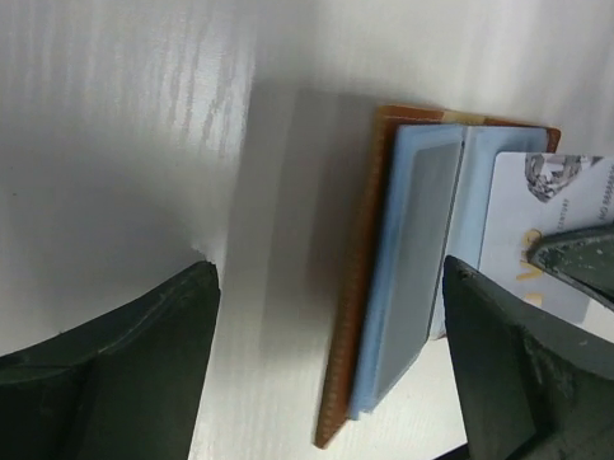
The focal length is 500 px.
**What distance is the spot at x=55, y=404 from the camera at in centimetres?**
6.5 centimetres.

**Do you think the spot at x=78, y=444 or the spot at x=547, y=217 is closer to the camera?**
The spot at x=78, y=444.

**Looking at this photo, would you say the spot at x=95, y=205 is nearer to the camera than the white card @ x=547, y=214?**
Yes.

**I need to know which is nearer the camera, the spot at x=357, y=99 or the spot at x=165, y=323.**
The spot at x=165, y=323.

